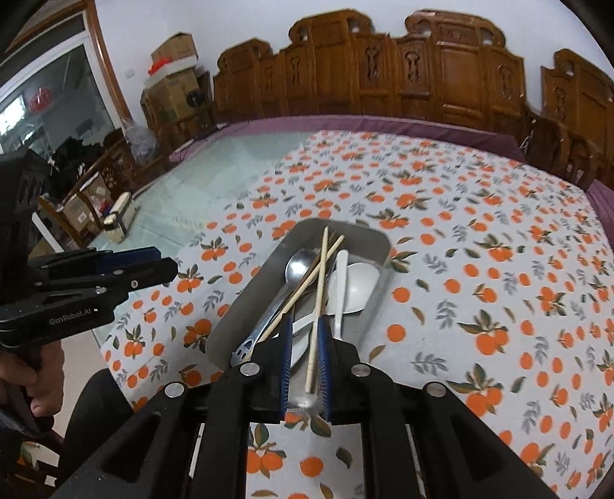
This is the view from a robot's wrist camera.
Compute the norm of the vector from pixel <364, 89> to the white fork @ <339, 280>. 124.6 cm.
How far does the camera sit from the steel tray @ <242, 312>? 25.0 cm.
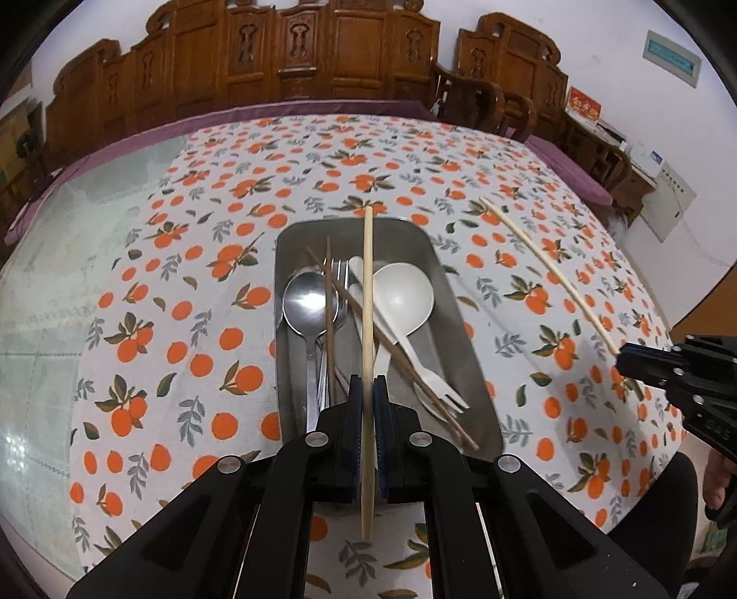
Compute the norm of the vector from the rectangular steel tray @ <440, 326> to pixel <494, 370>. 6.5 cm.
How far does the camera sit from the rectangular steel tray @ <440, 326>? 22.1 cm.
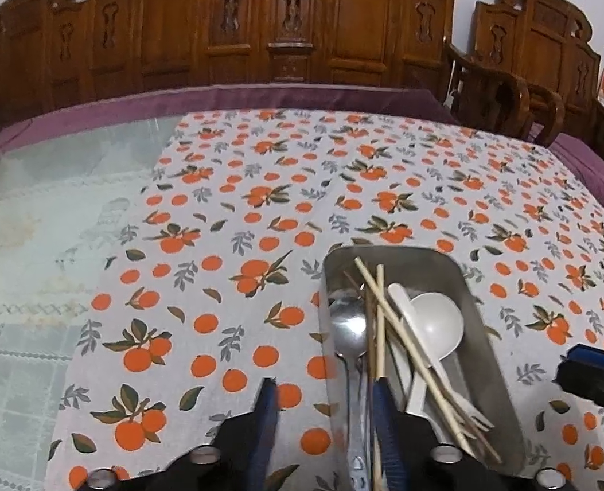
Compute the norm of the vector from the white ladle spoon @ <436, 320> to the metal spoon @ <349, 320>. 7.7 cm.
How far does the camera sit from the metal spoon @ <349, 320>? 27.5 cm.
